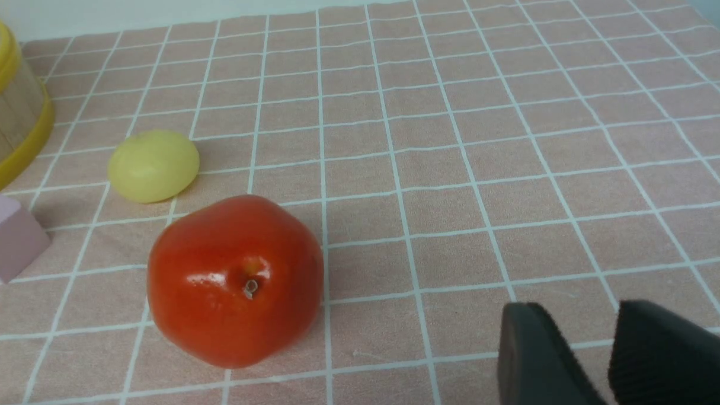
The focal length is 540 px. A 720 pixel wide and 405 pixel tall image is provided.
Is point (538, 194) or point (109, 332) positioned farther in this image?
point (538, 194)

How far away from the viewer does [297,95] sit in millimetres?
433

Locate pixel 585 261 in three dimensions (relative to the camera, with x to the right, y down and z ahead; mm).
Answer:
(121, 32, 288)

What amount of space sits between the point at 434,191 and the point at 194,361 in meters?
0.171

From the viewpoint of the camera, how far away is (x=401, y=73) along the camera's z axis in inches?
17.46

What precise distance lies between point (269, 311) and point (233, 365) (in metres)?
0.037

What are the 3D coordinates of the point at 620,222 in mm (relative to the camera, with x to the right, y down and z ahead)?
(149, 11, 307)

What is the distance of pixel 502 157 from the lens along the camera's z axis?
0.357 m

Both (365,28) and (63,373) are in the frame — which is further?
(365,28)

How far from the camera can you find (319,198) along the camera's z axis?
341mm

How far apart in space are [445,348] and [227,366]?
10.1cm

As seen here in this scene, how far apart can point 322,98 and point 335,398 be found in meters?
0.251

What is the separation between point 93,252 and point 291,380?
15.5cm

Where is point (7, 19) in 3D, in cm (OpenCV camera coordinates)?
(-34.4, -17.8, 53.1)

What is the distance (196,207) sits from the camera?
0.344 metres

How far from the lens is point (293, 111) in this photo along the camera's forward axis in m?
0.416

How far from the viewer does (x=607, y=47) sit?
1.465 feet

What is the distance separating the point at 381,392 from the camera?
0.243m

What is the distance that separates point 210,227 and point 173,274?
0.080ft

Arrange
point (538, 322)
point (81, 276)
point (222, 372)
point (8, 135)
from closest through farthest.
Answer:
point (538, 322) < point (222, 372) < point (81, 276) < point (8, 135)

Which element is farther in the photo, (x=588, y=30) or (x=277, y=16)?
(x=277, y=16)

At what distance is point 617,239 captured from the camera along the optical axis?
0.298m

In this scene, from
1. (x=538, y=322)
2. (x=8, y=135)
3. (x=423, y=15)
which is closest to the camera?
(x=538, y=322)
